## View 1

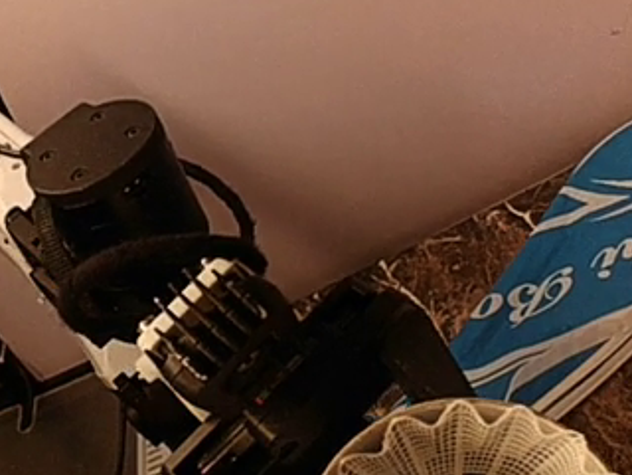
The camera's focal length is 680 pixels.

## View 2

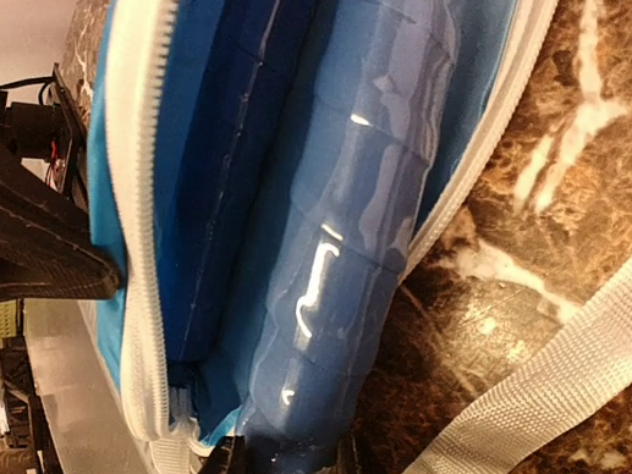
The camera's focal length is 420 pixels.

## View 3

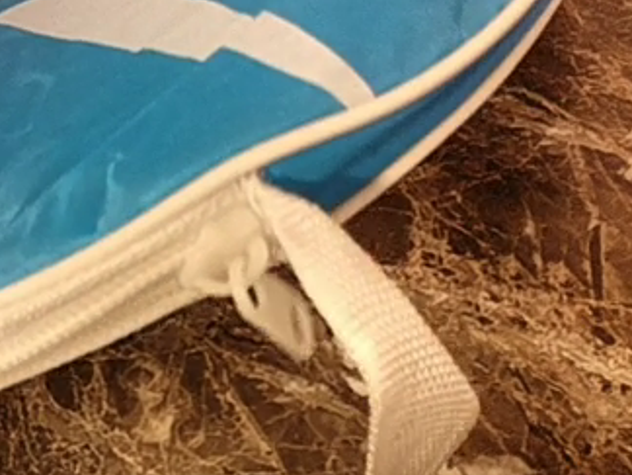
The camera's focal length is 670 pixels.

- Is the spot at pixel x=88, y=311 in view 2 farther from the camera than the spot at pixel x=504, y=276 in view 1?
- Nope
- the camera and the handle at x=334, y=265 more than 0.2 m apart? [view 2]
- Nope
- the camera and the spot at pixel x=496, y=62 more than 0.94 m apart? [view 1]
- Nope
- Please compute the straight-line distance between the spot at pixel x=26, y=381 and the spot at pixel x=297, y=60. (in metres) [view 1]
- 0.531 m
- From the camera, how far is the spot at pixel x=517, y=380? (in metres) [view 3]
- 0.133 m
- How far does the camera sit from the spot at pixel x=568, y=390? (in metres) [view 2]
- 0.073 m
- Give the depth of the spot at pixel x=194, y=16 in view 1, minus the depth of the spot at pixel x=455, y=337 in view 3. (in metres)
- 0.492 m
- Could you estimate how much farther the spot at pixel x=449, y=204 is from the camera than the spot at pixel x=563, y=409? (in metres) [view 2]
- 0.021 m
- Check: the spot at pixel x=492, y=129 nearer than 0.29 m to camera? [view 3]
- Yep
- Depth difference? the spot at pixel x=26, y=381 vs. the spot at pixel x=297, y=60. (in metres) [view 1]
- 0.134 m
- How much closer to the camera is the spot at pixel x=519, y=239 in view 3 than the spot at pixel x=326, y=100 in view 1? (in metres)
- 0.567 m
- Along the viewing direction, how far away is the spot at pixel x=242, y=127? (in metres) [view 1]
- 0.706 m
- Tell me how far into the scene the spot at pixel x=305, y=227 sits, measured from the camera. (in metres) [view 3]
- 0.086 m
